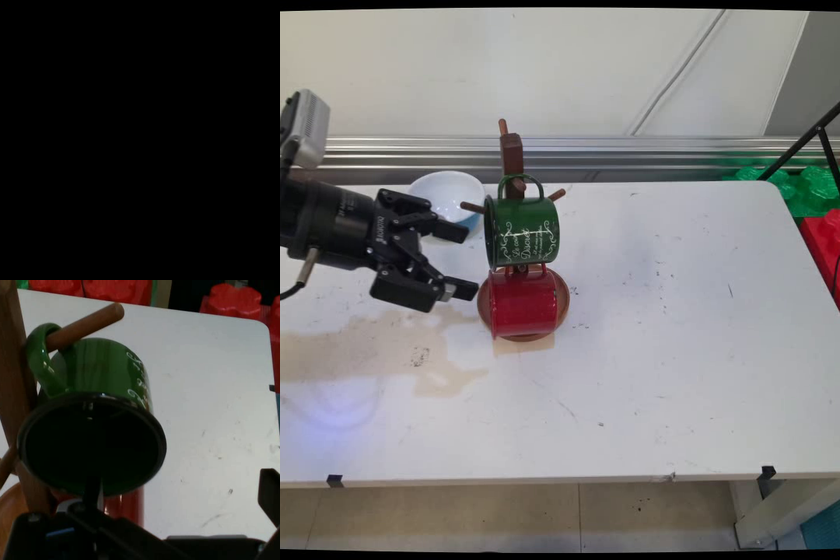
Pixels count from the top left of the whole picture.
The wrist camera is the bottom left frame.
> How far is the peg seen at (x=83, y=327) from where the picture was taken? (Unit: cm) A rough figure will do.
19 cm
